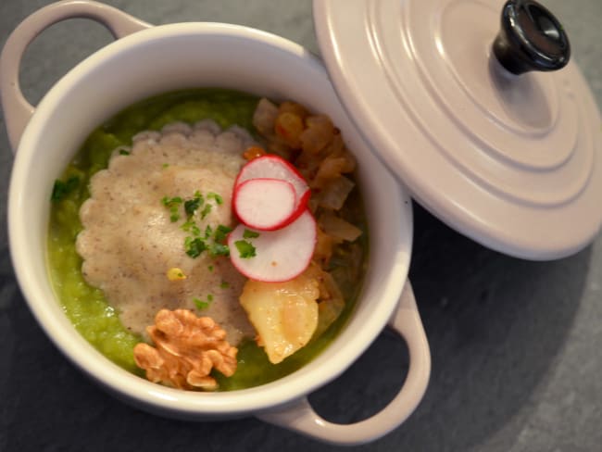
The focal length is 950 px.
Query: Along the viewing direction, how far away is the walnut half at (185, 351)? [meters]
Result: 0.249 meters
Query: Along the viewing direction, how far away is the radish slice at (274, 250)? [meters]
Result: 0.256 meters
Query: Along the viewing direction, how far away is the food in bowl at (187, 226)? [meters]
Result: 0.261 meters
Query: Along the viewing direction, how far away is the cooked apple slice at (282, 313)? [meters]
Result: 0.251 meters
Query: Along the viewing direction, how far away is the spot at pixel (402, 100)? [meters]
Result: 0.243 meters
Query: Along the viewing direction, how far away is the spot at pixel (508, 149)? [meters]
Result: 0.251 meters
